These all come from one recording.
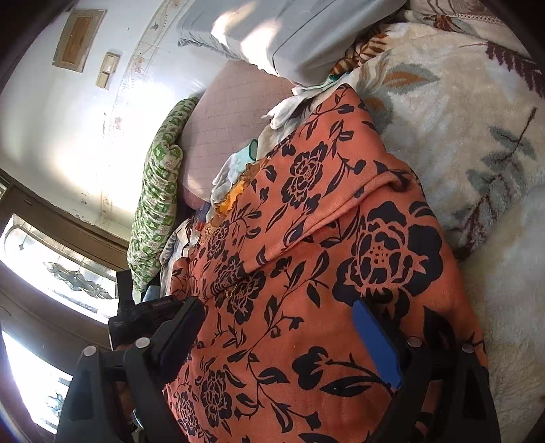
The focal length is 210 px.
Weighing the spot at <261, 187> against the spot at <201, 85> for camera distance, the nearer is the spot at <261, 187>.
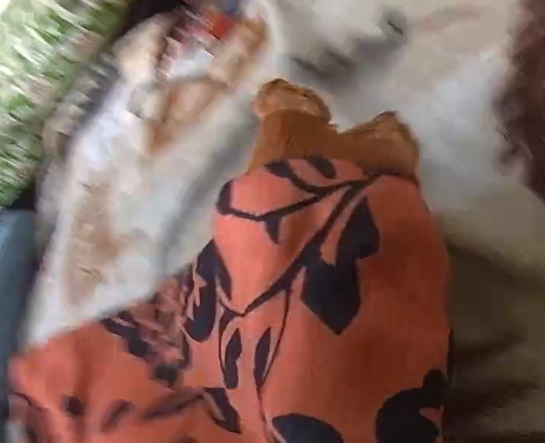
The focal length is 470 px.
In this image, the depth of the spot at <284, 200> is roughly 4.0 inches.
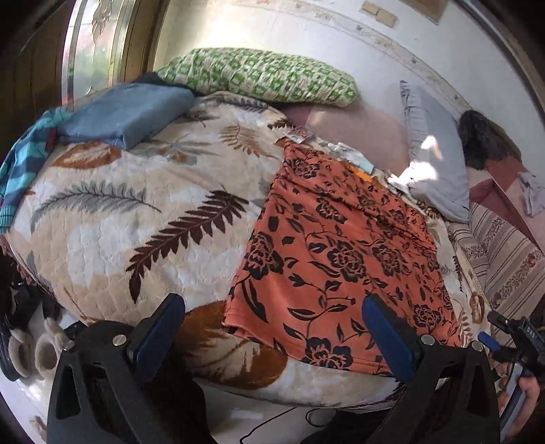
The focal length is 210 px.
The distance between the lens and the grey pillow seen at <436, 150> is 21.7 inches.
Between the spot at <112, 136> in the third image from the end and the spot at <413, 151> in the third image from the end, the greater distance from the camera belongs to the spot at <112, 136> in the third image from the end.
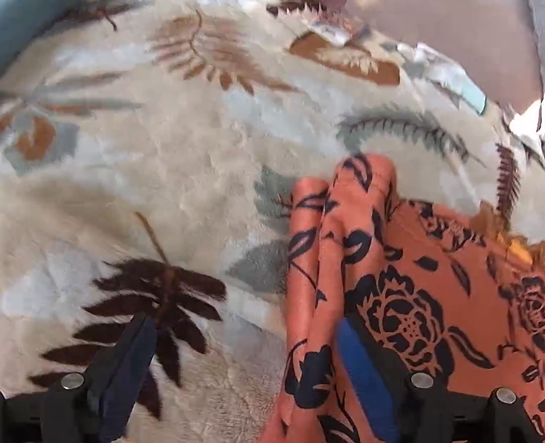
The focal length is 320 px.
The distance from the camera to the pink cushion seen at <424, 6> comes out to 15.6 inches.
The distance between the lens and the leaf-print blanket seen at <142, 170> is 7.1 inches.
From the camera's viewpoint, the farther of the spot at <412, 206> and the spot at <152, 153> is the spot at <412, 206>.
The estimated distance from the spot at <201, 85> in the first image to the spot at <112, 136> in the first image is 21.1 inches.
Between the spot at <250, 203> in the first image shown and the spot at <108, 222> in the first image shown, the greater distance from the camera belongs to the spot at <108, 222> in the first image shown.
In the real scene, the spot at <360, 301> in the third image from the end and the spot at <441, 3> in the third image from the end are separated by 7.7 inches, point to point.
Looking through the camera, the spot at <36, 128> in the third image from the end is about 22.3 inches away.
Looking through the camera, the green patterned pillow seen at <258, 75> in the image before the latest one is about 19.9 inches away.
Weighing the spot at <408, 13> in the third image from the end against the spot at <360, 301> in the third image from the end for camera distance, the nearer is the spot at <360, 301> in the third image from the end.
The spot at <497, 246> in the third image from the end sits 5.4 inches from the camera.
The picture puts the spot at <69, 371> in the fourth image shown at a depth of 4.3 inches.
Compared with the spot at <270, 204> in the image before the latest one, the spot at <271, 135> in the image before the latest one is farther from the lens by 8.5 inches.
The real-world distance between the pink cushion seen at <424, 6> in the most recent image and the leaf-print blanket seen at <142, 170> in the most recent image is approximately 20.7 inches.
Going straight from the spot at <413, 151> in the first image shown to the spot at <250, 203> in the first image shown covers 7.8 inches.
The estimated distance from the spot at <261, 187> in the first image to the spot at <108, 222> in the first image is 57.5 inches.
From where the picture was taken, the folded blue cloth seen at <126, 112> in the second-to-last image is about 12.1 inches away.
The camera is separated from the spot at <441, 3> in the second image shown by 8.4 inches.
